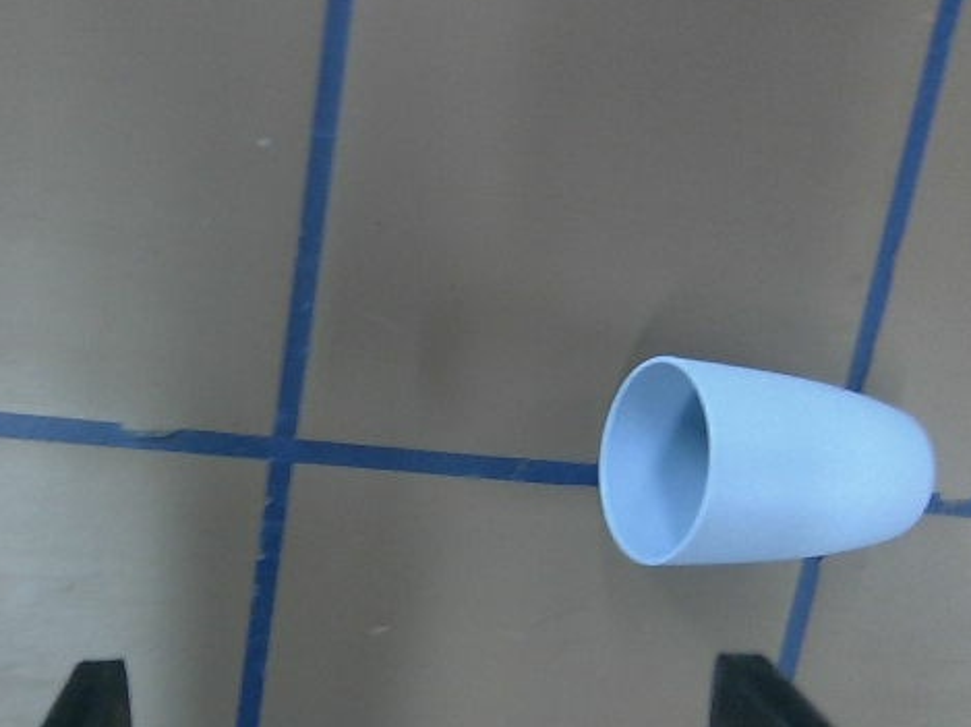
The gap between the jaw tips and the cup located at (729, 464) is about 21.1cm.
